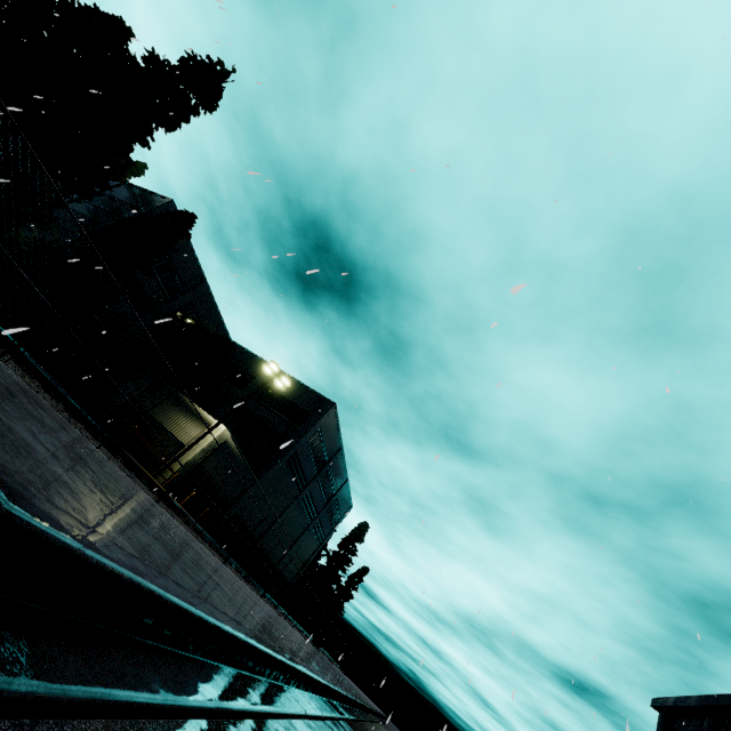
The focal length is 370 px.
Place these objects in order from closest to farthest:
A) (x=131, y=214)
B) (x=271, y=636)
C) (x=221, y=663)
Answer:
1. (x=221, y=663)
2. (x=271, y=636)
3. (x=131, y=214)

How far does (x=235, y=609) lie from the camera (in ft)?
14.1

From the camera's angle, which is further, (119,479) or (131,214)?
(131,214)

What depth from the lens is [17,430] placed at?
2336 millimetres

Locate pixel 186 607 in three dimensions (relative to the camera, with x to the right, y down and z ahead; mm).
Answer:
(-1043, 1410, 2133)

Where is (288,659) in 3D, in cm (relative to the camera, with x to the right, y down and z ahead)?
(-90, 345, 428)

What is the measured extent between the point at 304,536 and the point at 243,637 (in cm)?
4463

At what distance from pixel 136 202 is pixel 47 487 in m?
37.6

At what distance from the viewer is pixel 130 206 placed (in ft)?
101

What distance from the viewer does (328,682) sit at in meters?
6.86

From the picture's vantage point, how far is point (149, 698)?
150cm

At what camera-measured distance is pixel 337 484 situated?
45.4 metres

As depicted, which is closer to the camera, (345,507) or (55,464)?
(55,464)

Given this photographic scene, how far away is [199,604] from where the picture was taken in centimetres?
244

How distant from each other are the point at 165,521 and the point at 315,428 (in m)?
28.4

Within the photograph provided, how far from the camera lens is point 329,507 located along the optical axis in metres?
46.9

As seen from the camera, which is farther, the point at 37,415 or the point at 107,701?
the point at 37,415

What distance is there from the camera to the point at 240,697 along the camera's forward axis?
99.3 inches

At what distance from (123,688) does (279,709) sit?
253 cm

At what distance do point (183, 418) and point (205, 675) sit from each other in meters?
25.8

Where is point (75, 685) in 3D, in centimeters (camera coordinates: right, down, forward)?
(-92, 102, 117)

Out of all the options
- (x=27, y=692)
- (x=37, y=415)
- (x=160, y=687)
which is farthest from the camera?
(x=37, y=415)

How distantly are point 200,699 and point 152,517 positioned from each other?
3.65m
